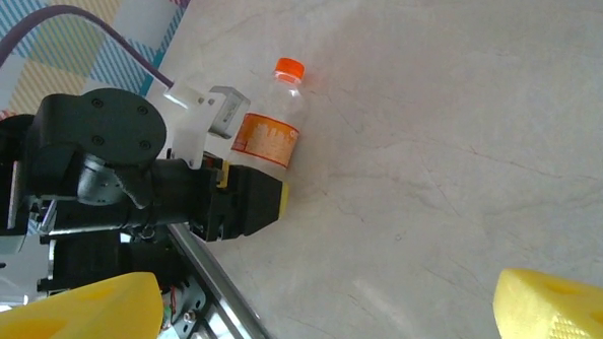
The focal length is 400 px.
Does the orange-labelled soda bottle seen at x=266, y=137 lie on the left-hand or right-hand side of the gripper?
left
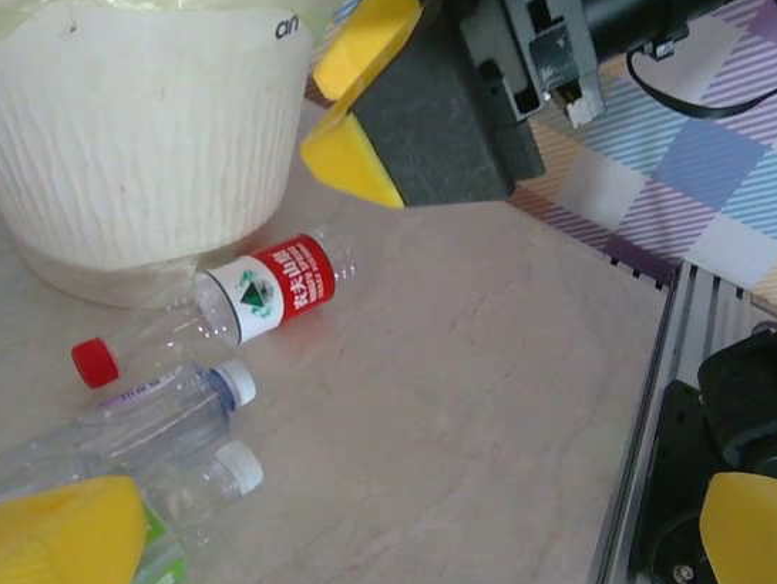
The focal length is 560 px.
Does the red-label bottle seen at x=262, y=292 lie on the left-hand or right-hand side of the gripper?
left
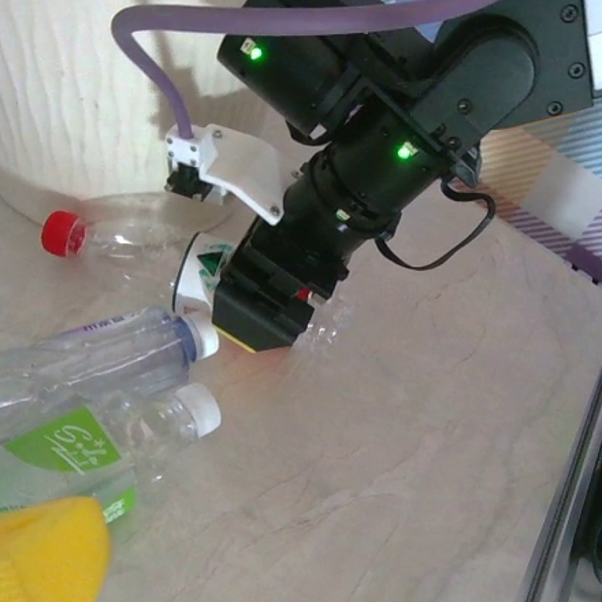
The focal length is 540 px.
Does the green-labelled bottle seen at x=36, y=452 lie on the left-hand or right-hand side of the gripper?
left
